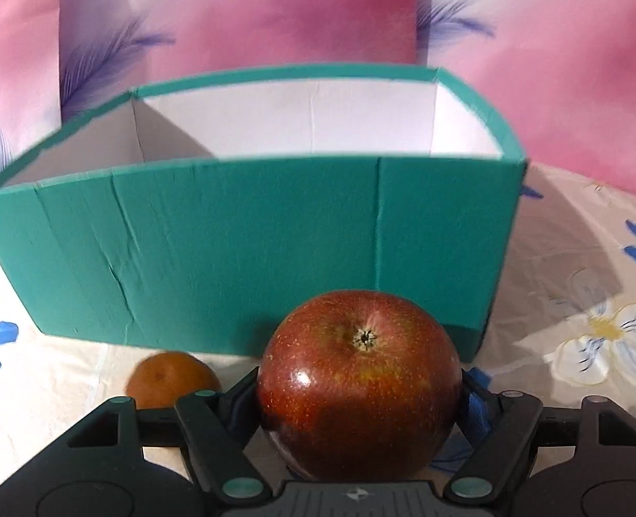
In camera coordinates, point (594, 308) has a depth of 19.9 centimetres.
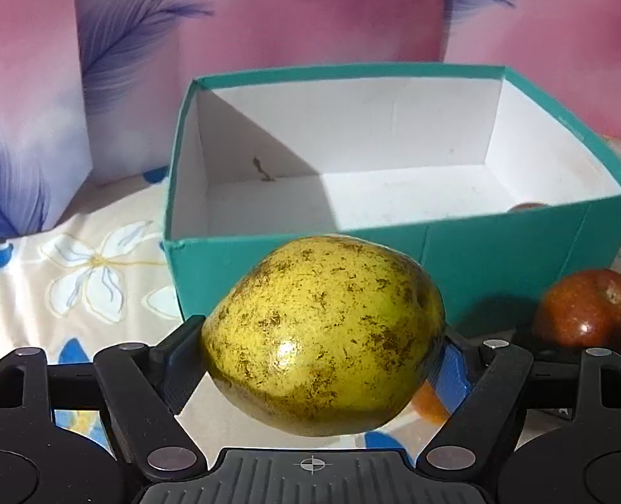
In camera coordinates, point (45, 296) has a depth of 32.0 centimetres.
